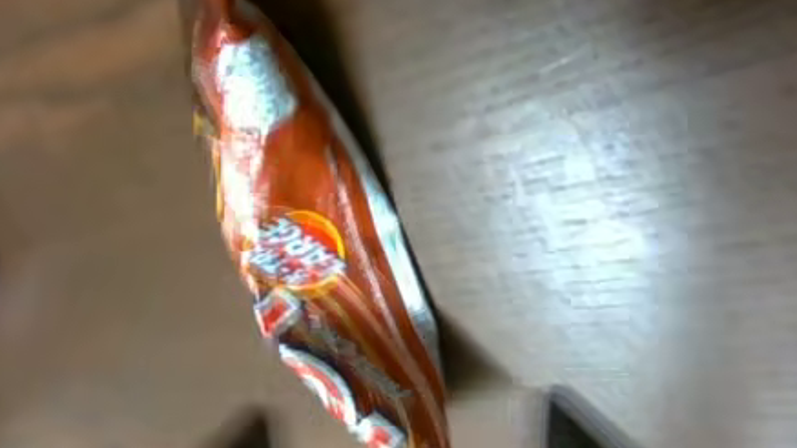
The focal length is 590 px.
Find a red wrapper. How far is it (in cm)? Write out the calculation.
Location: (309, 219)
Opposite edges: (234, 257), (385, 197)
Size in pixels = √((385 − 234)² + (257 − 197)²) = 162 px
Actual size ≈ 4.2 cm
Distance = focal length × actual size ÷ size in pixels = 590 × 4.2 ÷ 162 = 15.3 cm
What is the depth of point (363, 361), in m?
0.170
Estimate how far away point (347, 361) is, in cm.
16.9
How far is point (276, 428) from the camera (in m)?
0.079
